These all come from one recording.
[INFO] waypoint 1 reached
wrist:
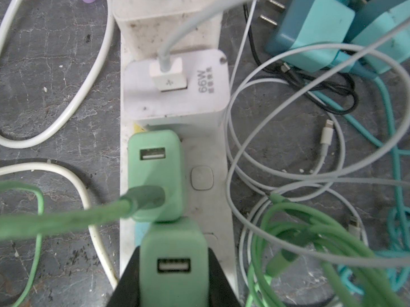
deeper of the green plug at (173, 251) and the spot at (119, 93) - The spot at (119, 93)
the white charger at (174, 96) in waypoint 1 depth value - 8.6 cm
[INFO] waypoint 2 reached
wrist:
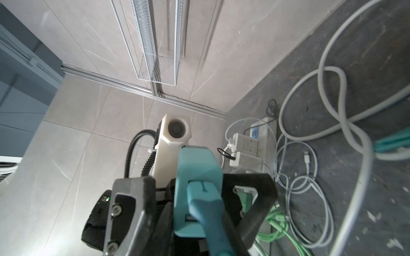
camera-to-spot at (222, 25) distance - 39.2 cm
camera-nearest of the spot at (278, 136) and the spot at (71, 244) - The spot at (278, 136)
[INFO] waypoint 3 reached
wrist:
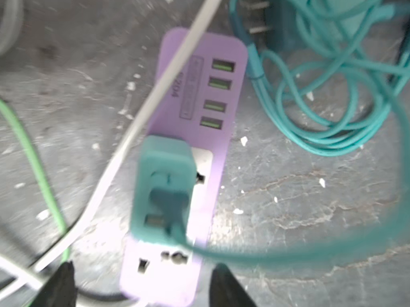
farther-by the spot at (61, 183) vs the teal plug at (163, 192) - 6.1 cm
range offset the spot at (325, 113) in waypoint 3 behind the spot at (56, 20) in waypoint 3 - 4.0 cm
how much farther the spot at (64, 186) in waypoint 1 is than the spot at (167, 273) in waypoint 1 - 8.5 cm
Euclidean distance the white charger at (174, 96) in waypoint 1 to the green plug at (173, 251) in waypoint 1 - 6.1 cm
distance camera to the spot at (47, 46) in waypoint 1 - 17.0 cm
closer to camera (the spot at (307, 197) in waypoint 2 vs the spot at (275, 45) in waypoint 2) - The spot at (307, 197) in waypoint 2
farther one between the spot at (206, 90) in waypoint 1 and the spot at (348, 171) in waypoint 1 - The spot at (348, 171) in waypoint 1
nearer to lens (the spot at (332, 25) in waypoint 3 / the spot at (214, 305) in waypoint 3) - The spot at (214, 305) in waypoint 3
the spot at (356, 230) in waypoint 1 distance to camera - 15.9 cm
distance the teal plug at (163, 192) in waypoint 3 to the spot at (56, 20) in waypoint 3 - 13.6 cm
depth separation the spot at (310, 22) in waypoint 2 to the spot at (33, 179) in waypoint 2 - 34.8 cm
